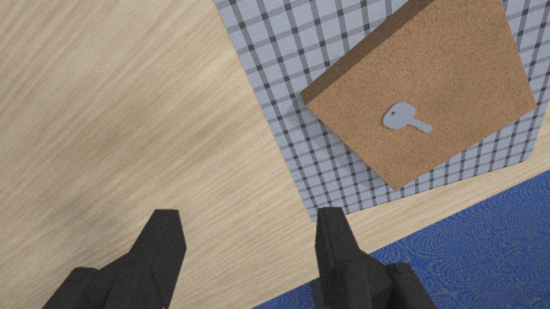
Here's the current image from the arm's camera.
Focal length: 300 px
the box at column 430, row 74 distance to camera (cm) = 25.2
the spot at pixel column 286, row 164 distance to camera (cm) = 33.8
the spot at pixel column 534, row 205 distance to camera (cm) = 157.2
the key at column 403, row 117 distance to camera (cm) = 27.5
